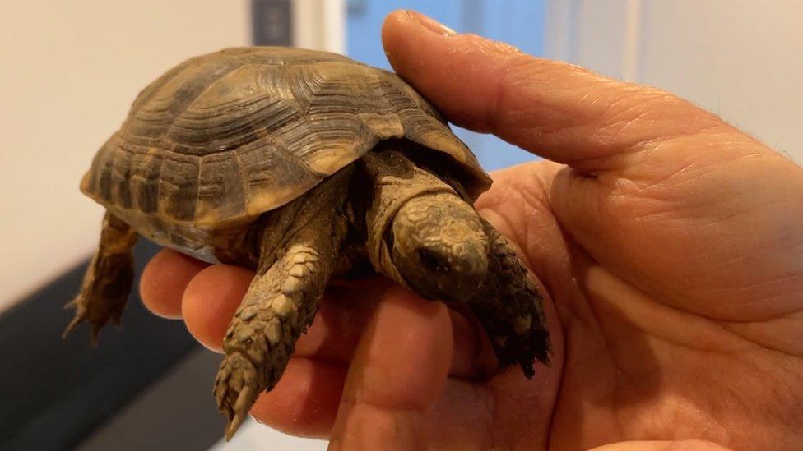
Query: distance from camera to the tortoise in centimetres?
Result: Maybe 24.8 centimeters.
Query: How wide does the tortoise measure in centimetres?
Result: Close to 9.3 centimeters.
